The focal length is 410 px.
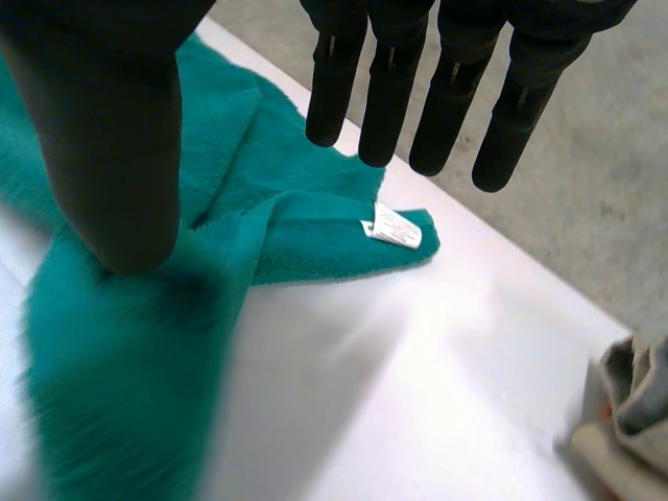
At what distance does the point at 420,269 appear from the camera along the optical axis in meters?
0.46

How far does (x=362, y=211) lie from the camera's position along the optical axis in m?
0.43

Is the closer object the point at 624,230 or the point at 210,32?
the point at 624,230

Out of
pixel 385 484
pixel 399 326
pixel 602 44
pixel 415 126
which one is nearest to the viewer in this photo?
pixel 385 484

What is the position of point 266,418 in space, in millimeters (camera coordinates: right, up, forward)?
(-45, -121, 290)

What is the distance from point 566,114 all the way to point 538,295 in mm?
234

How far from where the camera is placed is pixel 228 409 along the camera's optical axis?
0.28 meters

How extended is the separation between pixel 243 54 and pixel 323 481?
2.022 ft

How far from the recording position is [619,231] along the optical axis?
0.53 metres

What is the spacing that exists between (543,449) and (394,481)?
17.0 centimetres

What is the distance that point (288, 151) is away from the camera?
0.47 metres

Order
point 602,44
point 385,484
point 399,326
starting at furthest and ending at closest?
point 602,44 > point 399,326 > point 385,484

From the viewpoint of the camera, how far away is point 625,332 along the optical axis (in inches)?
21.80

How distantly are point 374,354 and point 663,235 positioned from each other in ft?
1.37

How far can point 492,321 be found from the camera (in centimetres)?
44.8

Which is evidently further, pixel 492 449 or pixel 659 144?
pixel 659 144

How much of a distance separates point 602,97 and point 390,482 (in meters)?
0.50

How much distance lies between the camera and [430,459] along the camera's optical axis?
1.064 feet

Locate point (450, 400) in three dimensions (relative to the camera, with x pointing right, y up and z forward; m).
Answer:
(0.108, -0.138, 0.368)

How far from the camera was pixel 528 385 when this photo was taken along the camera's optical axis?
418 mm

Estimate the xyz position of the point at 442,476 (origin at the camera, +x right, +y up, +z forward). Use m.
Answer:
(0.088, -0.180, 0.320)

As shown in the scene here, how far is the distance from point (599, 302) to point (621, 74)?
0.963 ft

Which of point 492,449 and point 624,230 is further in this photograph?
point 624,230
